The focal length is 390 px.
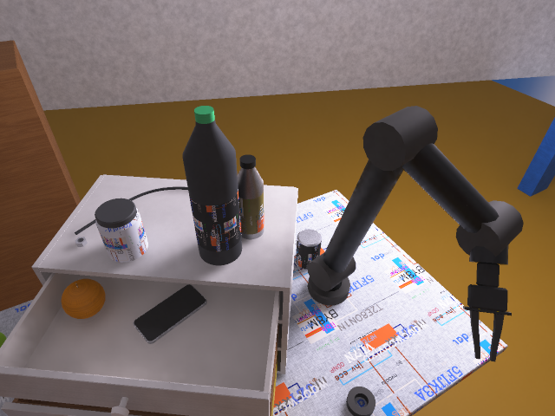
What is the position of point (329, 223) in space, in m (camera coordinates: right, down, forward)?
(0.185, 0.053, 1.358)

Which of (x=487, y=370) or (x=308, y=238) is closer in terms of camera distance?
(x=308, y=238)

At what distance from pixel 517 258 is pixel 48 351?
8.667 ft

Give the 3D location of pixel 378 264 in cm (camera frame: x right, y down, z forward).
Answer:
(31.8, 17.9, 121.5)

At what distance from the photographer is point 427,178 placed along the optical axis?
2.370ft

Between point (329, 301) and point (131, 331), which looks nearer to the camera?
point (131, 331)

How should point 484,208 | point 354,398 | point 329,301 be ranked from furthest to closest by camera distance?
point 329,301 → point 354,398 → point 484,208

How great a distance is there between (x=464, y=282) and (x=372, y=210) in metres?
1.825

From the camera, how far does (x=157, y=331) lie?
29.85 inches

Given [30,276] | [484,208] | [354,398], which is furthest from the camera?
[30,276]

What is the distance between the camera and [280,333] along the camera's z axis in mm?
893

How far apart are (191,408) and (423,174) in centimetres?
57.5

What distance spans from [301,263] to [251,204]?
48.1cm

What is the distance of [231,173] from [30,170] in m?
1.320

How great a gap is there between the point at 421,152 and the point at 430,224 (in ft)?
7.215

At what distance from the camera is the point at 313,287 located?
1.101m

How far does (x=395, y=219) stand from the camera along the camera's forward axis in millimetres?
2752

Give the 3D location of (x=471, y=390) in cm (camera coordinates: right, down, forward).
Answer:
(92.4, 87.0, 183.7)

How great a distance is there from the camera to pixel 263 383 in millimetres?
691

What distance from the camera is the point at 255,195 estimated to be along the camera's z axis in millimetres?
744

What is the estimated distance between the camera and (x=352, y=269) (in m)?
1.065

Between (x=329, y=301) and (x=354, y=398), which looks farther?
(x=329, y=301)

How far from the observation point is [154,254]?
0.782m
